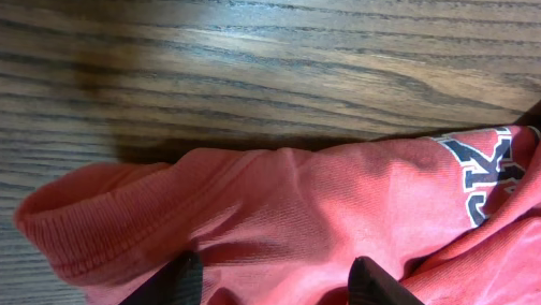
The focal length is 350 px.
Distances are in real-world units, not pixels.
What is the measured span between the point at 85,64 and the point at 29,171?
42mm

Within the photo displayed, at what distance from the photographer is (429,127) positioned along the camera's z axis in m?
0.150

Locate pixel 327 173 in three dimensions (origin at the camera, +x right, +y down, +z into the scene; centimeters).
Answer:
(1.9, 0.7, 11.5)

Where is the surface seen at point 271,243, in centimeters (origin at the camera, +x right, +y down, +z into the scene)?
(0.0, 2.8, 10.7)

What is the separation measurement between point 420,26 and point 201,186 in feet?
0.320

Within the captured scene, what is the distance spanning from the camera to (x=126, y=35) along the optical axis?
0.344 ft

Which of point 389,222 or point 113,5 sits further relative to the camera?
point 389,222

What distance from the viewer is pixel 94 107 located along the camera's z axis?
0.113 metres

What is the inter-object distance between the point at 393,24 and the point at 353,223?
0.072m

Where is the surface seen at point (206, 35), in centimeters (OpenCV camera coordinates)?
(-2.0, -3.7, 11.0)

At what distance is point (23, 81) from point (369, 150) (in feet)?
0.380

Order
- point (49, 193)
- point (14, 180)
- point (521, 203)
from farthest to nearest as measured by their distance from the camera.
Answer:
point (521, 203) > point (14, 180) > point (49, 193)

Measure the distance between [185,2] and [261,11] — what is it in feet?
0.078

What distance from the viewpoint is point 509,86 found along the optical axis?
0.150 m

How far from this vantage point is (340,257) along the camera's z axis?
0.115 m

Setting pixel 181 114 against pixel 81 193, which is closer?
pixel 81 193

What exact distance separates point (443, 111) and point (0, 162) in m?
0.167

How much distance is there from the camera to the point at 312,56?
12.2 centimetres

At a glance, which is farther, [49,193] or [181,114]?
[181,114]

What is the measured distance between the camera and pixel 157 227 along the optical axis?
3.70 inches

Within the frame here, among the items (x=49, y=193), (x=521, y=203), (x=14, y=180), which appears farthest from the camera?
(x=521, y=203)

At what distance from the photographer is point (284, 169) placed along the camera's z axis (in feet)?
0.366

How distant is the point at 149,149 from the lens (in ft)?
0.406
